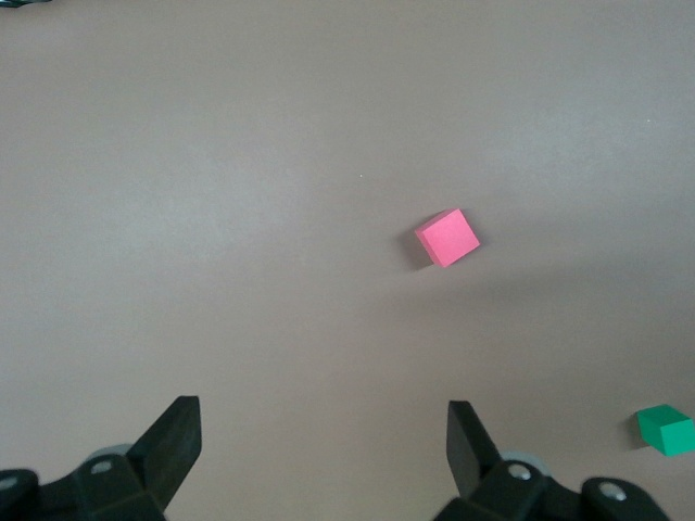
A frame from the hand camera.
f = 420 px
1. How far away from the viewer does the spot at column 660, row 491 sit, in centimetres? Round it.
Approx. 68 cm.
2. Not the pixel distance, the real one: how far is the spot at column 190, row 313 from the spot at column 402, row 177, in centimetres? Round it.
Approx. 38 cm.
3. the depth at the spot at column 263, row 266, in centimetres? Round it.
Approx. 63 cm.
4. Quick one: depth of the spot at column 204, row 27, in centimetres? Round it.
Approx. 60 cm.
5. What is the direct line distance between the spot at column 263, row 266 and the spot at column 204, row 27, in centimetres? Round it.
Approx. 35 cm.
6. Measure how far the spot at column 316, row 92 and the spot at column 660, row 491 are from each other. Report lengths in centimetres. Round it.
Approx. 84 cm.
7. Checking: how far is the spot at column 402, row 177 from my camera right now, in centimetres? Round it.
Approx. 62 cm.
